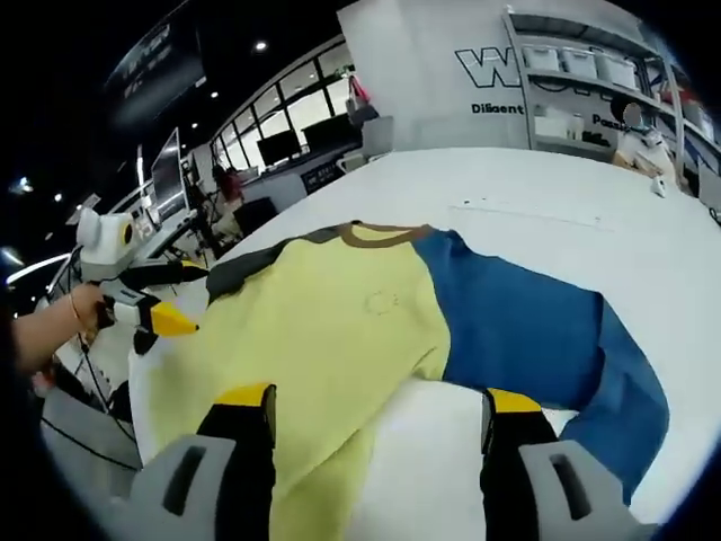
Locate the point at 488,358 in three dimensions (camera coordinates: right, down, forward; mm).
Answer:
(80, 55, 148)

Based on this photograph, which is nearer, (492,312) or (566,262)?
(492,312)

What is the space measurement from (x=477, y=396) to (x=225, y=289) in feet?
1.157

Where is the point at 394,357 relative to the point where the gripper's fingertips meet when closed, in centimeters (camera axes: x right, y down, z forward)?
(0.4, 0.1, 4.2)

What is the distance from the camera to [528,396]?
11.6cm

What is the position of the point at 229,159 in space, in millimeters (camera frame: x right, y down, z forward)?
(-3650, -3069, 4561)

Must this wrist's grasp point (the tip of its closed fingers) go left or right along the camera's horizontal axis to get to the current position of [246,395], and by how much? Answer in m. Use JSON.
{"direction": "left", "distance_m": 0.069}

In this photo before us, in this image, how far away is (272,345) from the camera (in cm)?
21.1

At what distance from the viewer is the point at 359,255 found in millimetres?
301

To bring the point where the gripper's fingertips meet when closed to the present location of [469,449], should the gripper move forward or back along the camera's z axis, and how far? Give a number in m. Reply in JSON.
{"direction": "back", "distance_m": 0.020}

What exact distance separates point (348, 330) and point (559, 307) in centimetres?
18.9

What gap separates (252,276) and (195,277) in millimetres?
92

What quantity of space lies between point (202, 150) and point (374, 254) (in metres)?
6.789

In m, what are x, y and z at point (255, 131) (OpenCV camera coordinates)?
(-2.517, -3.170, 3.799)

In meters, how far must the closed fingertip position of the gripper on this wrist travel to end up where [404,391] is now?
0.033

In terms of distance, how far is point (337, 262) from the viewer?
30.2 cm

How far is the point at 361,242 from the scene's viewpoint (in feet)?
1.061

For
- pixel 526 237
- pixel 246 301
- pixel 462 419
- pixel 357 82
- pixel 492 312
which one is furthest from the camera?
pixel 357 82

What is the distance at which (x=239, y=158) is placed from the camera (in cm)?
441.8

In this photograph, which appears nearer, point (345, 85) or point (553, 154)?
point (553, 154)

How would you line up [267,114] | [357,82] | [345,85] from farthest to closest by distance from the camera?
1. [267,114]
2. [345,85]
3. [357,82]

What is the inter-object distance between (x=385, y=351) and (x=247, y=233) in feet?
8.886

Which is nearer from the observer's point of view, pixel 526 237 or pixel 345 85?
pixel 526 237

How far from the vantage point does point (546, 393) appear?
4.37 inches

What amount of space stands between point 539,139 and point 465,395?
6.402 feet

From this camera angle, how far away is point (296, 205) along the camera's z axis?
621mm

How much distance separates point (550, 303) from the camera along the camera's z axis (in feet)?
0.538
